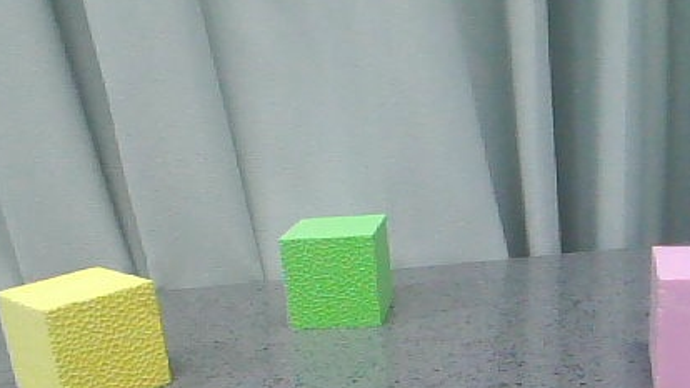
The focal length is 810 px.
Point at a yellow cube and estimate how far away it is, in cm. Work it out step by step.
Location: (84, 332)
Endpoints: (12, 361), (161, 323)
Size in the image = sqrt((161 - 12)^2 + (361 - 323)^2) = 154 px
Actual size: about 8.3 cm
Distance = focal length * actual size / size in the image = 810 * 8.3 / 154 = 43.7 cm
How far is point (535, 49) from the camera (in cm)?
60.7
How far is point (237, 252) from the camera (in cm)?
64.2
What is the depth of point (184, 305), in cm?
60.0
